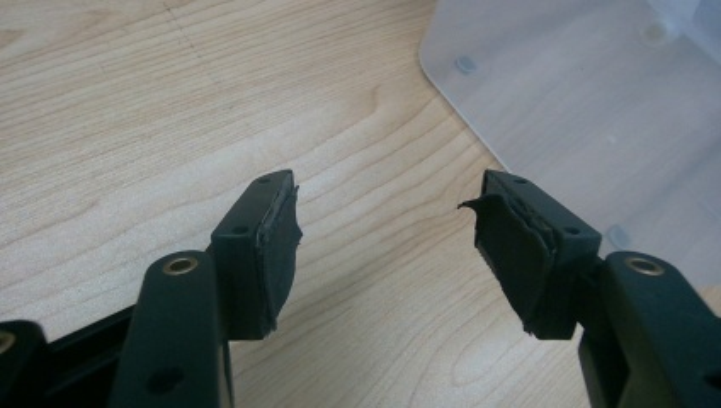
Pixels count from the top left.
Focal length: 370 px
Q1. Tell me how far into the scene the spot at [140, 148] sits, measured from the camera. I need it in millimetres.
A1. 152 millimetres

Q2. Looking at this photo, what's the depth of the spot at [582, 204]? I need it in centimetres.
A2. 18.5 centimetres

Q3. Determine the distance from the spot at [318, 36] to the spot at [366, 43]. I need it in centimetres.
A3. 2.6 centimetres

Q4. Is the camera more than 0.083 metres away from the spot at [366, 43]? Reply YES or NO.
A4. YES

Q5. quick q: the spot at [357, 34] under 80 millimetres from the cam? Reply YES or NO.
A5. NO

